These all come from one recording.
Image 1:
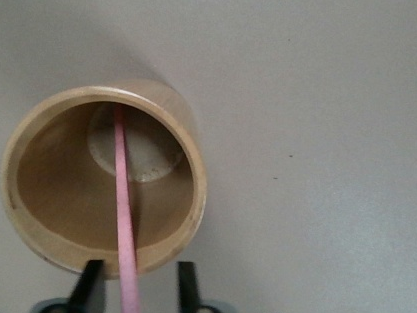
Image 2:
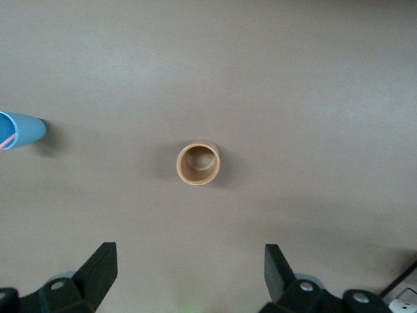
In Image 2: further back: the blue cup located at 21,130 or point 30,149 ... point 30,149
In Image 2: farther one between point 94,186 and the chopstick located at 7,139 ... point 94,186
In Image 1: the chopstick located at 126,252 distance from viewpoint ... 6.2 inches
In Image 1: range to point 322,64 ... 10.5 inches
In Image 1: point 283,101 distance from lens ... 10.7 inches
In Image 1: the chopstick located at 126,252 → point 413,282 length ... 9.7 inches
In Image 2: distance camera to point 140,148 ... 23.7 inches
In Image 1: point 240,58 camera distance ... 10.4 inches
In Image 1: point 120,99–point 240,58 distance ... 5.4 inches
